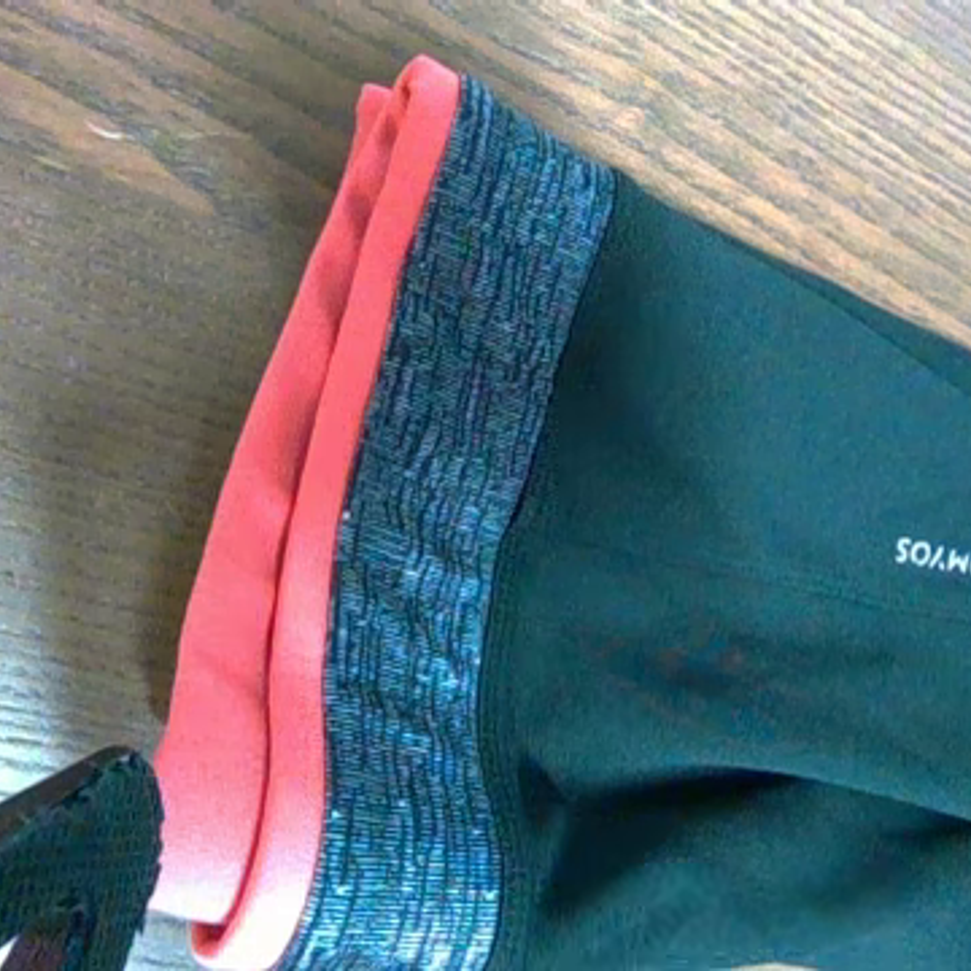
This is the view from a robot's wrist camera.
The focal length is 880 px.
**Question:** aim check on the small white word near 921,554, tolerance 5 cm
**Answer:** No

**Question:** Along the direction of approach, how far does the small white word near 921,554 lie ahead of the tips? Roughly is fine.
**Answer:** 6 in

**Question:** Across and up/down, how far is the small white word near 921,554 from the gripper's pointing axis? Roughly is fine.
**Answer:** Right by 4 in, then down by 2 in

